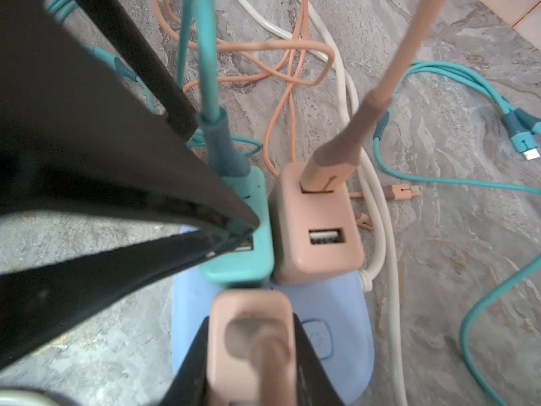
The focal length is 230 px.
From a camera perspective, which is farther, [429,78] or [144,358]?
[429,78]

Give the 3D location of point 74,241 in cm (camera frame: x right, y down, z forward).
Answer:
(-13.1, 2.4, 13.7)

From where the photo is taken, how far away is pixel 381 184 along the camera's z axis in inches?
7.32

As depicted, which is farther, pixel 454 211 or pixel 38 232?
pixel 454 211

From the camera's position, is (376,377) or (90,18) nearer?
(90,18)

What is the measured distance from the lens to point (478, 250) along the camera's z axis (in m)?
0.18

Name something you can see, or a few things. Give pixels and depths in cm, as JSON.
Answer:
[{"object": "socket block", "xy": [334, 302], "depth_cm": 11.7}]

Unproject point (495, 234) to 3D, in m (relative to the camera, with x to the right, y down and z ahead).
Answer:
(0.161, 0.021, 0.187)

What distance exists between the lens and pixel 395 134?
0.20 m

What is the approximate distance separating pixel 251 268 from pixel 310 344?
0.03 metres

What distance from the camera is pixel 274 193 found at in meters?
0.09

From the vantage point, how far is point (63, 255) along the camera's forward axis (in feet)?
0.44

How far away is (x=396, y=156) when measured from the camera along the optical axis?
0.646ft

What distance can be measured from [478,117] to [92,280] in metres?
0.29

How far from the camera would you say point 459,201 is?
0.19 m

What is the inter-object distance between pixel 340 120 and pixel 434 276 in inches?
5.00

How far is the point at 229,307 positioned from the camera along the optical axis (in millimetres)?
67

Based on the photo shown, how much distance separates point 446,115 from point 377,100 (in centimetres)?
21.5
